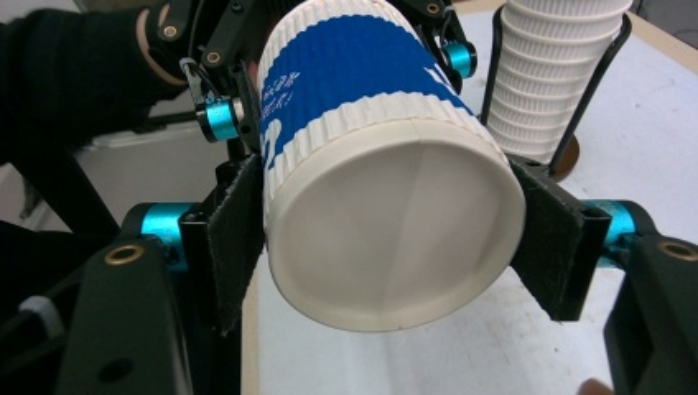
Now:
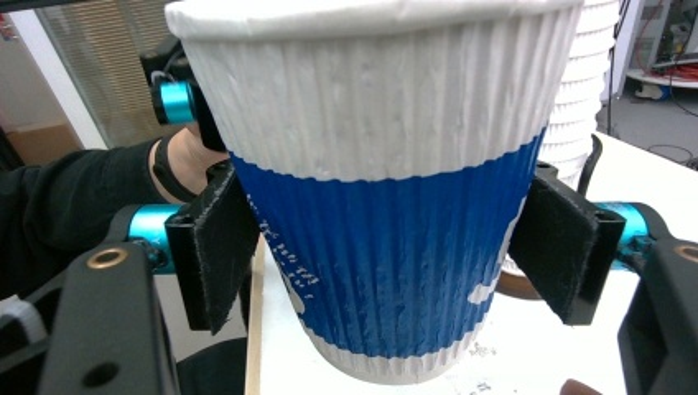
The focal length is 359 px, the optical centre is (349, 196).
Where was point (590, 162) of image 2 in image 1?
[612, 48]
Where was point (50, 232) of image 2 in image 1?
[31, 105]
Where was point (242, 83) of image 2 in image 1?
out of view
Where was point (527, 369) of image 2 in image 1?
hidden
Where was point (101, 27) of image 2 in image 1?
out of view
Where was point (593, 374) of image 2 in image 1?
hidden
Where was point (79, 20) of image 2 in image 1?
out of view
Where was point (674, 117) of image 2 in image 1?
out of view
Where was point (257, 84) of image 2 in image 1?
out of view
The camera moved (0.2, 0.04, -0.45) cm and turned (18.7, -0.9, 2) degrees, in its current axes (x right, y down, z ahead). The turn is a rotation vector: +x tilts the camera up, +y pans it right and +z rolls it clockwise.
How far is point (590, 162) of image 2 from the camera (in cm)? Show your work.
Match in image 1: (612, 48)
Lens distortion: small
Without the rotation = (612, 48) rotated by (-18.7, 0.9, -2) degrees = (597, 164)
Disparity in x = 597 - 590 = 7 px, too small to triangulate
Estimated depth: about 25.7 cm
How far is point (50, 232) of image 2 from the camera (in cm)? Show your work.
Match in image 1: (31, 105)
Lens distortion: small
Without the rotation = (31, 105) rotated by (-18.7, 0.9, -2) degrees = (47, 235)
Disparity in x = 47 - 50 = -3 px, too small to triangulate
Estimated depth: about 32.5 cm
